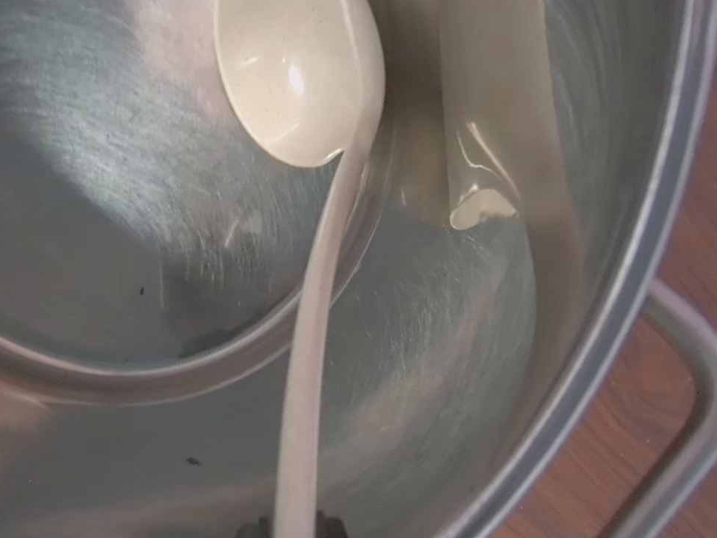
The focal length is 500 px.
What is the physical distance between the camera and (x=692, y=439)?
11.6cm

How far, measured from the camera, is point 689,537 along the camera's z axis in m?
0.380

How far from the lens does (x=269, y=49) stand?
178 mm

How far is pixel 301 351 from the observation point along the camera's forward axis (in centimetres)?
9.8

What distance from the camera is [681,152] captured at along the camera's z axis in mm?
107

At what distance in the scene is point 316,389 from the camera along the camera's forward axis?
0.306 feet

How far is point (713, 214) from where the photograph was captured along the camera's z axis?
340mm

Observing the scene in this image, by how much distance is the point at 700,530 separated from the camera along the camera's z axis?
0.381 meters
